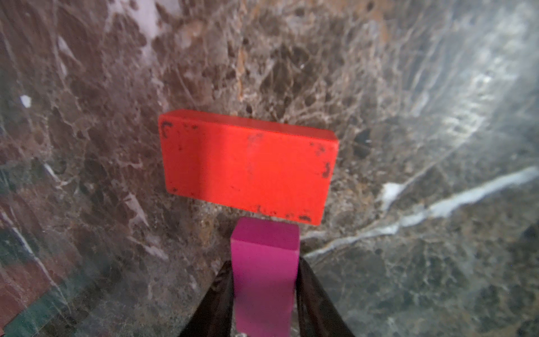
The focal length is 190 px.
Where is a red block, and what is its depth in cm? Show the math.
Location: (248, 164)
Edges: (161, 146), (330, 179)
Size in the image = sqrt((330 - 161)^2 + (179 - 146)^2) = 172 px
Physical size: about 6.1 cm
Distance = focal length * physical size / size in the image = 190 * 6.1 / 172 = 6.7 cm
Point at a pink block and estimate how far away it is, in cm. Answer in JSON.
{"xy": [264, 242], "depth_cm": 7.7}
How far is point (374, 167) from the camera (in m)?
0.070
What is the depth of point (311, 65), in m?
0.063
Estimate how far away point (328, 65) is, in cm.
6.2
